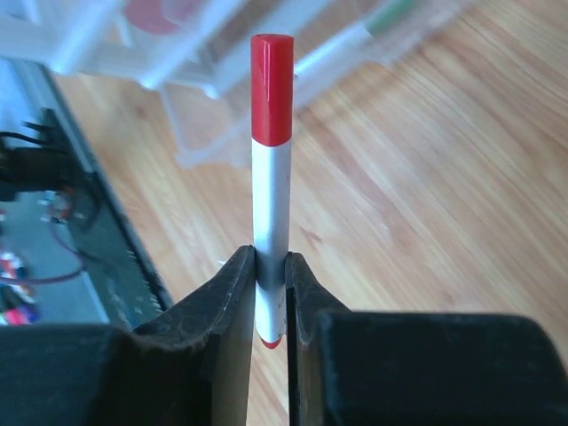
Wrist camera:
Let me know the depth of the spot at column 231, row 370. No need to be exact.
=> That's 8 cm.
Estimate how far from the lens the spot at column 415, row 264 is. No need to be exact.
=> About 26 cm.
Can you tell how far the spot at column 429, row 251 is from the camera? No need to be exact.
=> Estimated at 25 cm.
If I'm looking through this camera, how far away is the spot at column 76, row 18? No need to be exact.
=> 21 cm.
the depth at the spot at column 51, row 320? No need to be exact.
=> The depth is 66 cm.
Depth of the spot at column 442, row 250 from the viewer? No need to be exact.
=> It's roughly 24 cm from the lens.
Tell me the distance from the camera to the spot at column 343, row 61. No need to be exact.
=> 26 cm from the camera.
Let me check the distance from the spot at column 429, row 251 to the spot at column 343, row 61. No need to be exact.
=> I'd say 14 cm.
